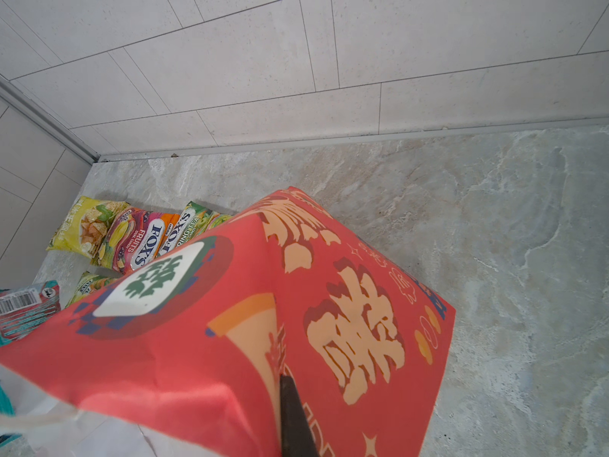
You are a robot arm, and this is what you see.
the spot at (146, 35) camera distance: 38.0 cm
distance from camera to the spot at (11, 218): 52.6 cm
the spot at (553, 274) distance from viewpoint: 31.7 cm
3D distance between the spot at (183, 14) and the spot at (426, 106): 37.3 cm
the spot at (398, 107) distance from lens: 43.1 cm
